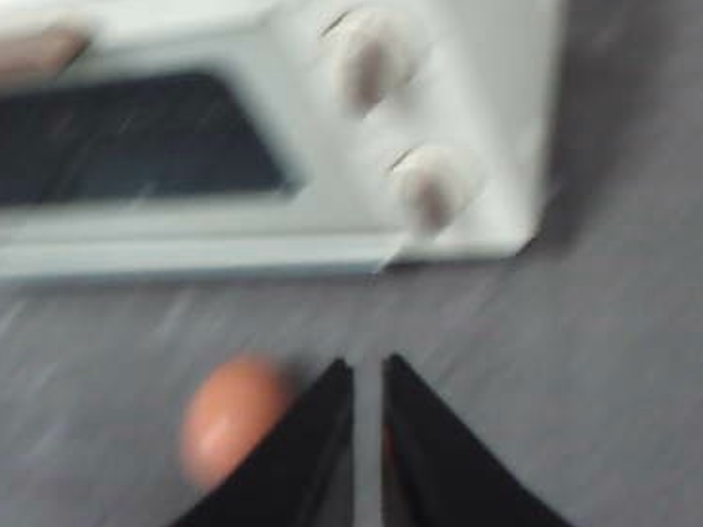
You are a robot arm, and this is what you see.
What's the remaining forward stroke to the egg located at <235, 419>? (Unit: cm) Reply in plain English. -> To be level with the egg located at <235, 419>, the gripper must still advance 21 centimetres.
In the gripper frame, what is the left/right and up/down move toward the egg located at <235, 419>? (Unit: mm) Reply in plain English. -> To center the egg located at <235, 419> on the tool axis, the gripper moves 56 millimetres left and 164 millimetres down.
